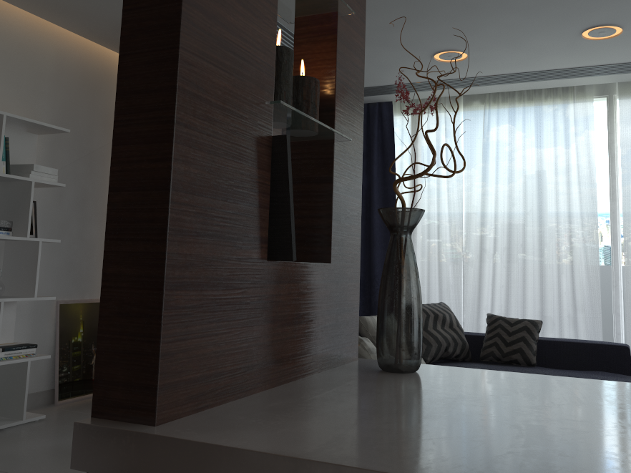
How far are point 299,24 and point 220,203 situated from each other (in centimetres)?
63

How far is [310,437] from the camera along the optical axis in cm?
81

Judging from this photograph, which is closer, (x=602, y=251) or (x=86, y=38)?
(x=86, y=38)

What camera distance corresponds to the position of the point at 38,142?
168 inches

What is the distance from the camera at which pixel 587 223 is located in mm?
5195

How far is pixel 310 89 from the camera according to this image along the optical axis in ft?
4.23

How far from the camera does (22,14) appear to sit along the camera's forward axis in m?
4.11

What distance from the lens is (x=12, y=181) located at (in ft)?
12.8

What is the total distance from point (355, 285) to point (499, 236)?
14.1ft

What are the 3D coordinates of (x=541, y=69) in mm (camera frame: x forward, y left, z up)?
(4788, -1760, 1292)

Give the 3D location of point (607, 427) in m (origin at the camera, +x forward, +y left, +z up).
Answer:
(0.90, -0.41, -0.27)

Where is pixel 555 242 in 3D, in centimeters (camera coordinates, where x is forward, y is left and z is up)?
(529, -201, -5)

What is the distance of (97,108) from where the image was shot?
15.6ft

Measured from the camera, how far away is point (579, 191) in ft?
17.1

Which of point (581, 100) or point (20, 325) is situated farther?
point (581, 100)

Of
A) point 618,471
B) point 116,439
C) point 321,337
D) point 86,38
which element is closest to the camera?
point 618,471

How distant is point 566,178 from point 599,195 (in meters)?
0.31

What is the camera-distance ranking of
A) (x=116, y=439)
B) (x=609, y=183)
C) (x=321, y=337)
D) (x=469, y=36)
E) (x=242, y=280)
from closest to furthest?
(x=116, y=439), (x=242, y=280), (x=321, y=337), (x=469, y=36), (x=609, y=183)

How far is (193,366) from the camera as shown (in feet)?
2.99

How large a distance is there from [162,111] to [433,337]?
3.98 m

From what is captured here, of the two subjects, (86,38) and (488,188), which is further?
(488,188)

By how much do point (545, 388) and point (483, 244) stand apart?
14.5 feet

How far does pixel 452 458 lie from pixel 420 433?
0.11m
